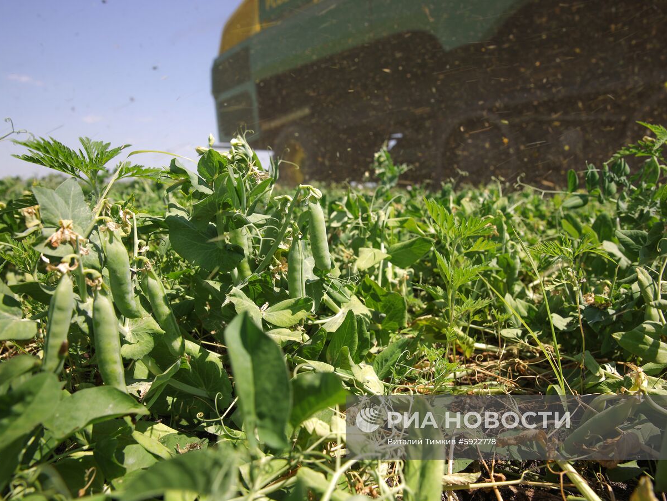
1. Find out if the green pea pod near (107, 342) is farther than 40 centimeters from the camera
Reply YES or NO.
NO
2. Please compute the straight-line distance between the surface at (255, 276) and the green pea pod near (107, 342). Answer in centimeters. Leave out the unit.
13.8
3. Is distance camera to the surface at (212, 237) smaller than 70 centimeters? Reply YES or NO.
YES
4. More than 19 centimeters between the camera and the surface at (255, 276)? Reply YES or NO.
YES
